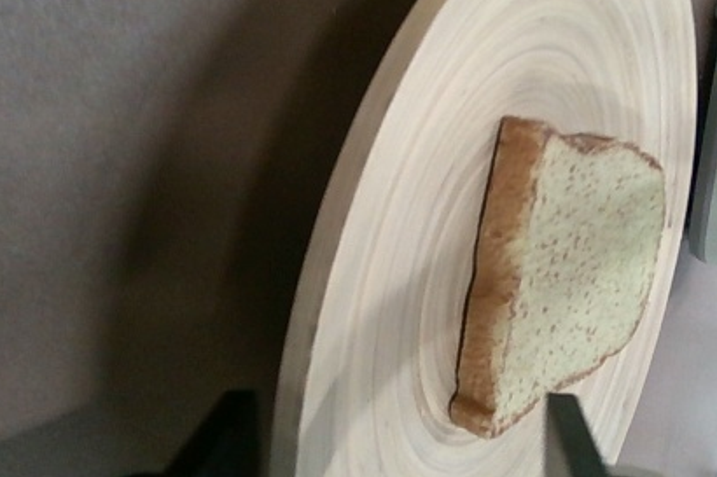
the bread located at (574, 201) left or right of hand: Right.
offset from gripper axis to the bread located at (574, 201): 58 millimetres right and 51 millimetres up.
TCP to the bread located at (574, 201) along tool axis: 89 millimetres.
